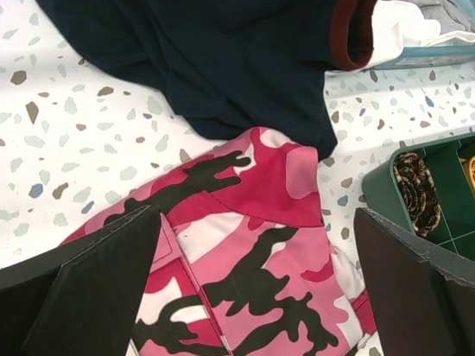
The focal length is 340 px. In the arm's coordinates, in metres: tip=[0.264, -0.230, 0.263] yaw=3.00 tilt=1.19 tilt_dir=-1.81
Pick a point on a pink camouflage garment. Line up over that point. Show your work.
Pink camouflage garment: at (243, 289)
Going straight down, the gripper lands at: (210, 250)
Offset right in the image ≈ 0.037 m
Offset up in the image ≈ -0.038 m
Image right, in the arm's axes = (cos(yaw), sin(yaw)) = (cos(3.00), sin(3.00)) = (-0.990, 0.141)
Image up, in the arm's axes = (-sin(yaw), cos(yaw)) = (-0.141, -0.990)
Move = offset right × image right + offset up × image up = 0.037 × (-0.990, 0.141) + (-0.038) × (-0.141, -0.990) = (-0.031, 0.043) m
Goal = tip + move = (0.264, -0.230) + (-0.031, 0.043) = (0.233, -0.187) m
Length of the move = √((-0.031)² + 0.043²) = 0.053 m
Lined up before the move (within 0.02 m)? 0.053 ≥ 0.02, so no
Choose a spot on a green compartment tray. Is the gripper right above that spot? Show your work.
Green compartment tray: at (458, 217)
Going straight down, the gripper lands at: (210, 250)
Offset right in the image ≈ 0.324 m
Offset up in the image ≈ 0.049 m
Image right, in the arm's axes = (cos(yaw), sin(yaw)) = (cos(3.00), sin(3.00)) = (-0.990, 0.141)
Image up, in the arm's axes = (-sin(yaw), cos(yaw)) = (-0.141, -0.990)
Move = offset right × image right + offset up × image up = 0.324 × (-0.990, 0.141) + 0.049 × (-0.141, -0.990) = (-0.328, -0.003) m
Goal = tip + move = (0.264, -0.230) + (-0.328, -0.003) = (-0.064, -0.233) m
Length of the move = √((-0.328)² + (-0.003)²) = 0.328 m
Lined up (within 0.02 m)? 0.328 ≥ 0.02, so no
